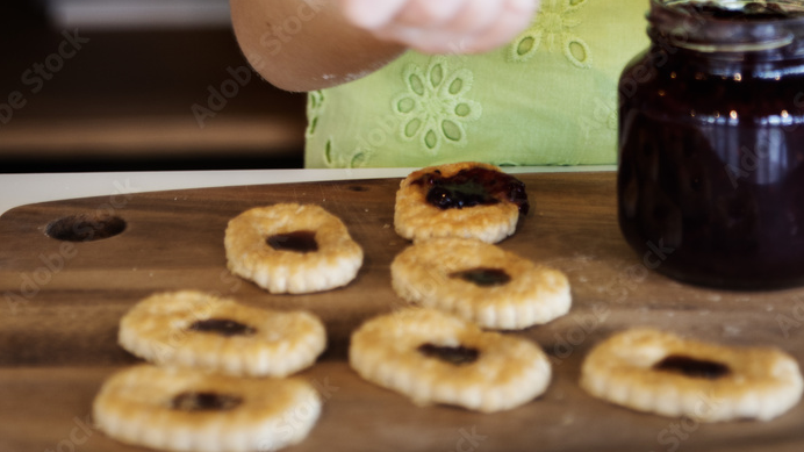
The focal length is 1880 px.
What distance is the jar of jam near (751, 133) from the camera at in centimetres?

58.5

